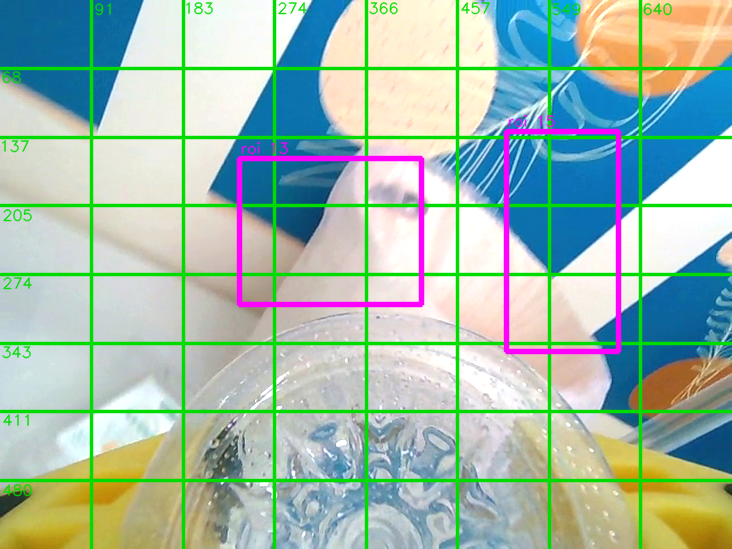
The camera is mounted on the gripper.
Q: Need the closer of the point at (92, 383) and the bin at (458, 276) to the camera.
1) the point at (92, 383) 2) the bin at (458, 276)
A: 1) the point at (92, 383)
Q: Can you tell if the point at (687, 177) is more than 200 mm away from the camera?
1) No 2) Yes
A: 2) Yes
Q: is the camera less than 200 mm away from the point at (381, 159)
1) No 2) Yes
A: 1) No
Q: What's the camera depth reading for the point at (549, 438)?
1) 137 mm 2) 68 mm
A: 2) 68 mm
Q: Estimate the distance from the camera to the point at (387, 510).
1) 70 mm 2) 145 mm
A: 1) 70 mm
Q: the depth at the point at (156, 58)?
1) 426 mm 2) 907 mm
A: 1) 426 mm
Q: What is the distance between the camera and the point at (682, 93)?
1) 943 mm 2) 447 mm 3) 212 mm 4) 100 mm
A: 2) 447 mm
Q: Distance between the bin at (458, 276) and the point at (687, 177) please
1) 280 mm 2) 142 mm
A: 1) 280 mm
